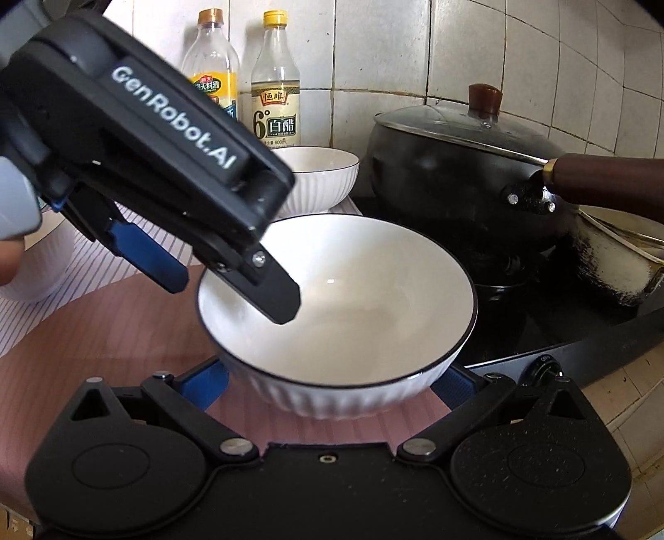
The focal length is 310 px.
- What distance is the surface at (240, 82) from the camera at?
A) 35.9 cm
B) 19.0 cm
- A)
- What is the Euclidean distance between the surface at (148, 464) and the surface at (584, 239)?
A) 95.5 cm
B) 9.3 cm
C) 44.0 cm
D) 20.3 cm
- C)
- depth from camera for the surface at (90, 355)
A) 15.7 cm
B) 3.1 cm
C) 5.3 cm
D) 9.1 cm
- A)
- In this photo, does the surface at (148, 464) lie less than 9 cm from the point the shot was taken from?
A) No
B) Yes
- B)
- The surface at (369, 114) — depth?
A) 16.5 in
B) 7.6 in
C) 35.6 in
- A)
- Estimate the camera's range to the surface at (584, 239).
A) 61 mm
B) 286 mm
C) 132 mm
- B)
